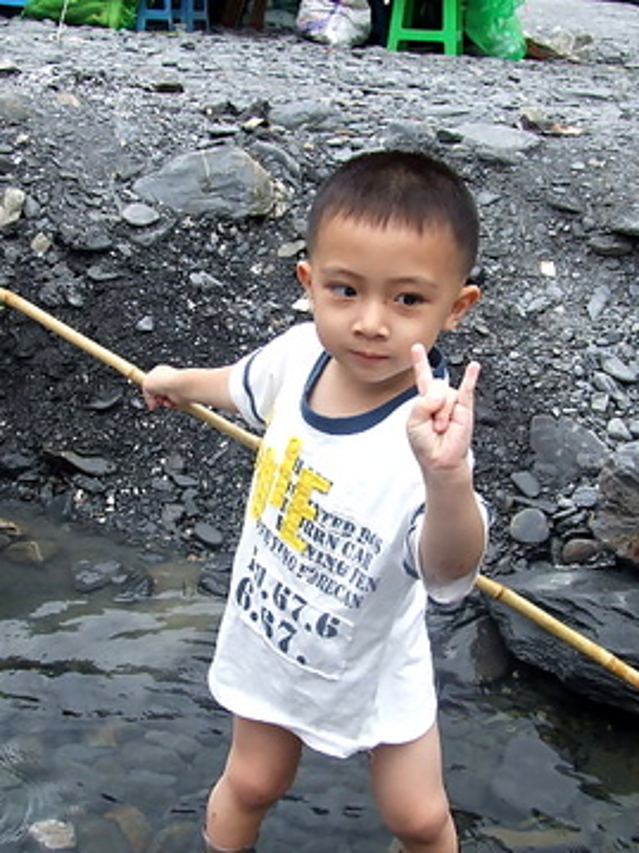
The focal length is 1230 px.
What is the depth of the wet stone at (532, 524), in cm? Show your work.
Edges: (508, 527), (551, 527)
Physical span ≈ 14.4 cm
Apparent span = 551 - 508 = 43 px
Depth = focal length × physical span / apparent span = 1230 × 14.4 / 43 = 411.9 cm
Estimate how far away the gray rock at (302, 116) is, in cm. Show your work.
Edges: (267, 118), (336, 110)
Physical span ≈ 32.3 cm
Apparent span = √((336 - 267)² + (118 - 110)²) = 69 px
Depth = focal length × physical span / apparent span = 1230 × 32.3 / 69 = 575.8 cm
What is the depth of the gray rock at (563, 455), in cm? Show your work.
Edges: (530, 449), (608, 450)
Physical span ≈ 27.5 cm
Apparent span = √((608 - 530)² + (450 - 449)²) = 78 px
Depth = focal length × physical span / apparent span = 1230 × 27.5 / 78 = 433.7 cm
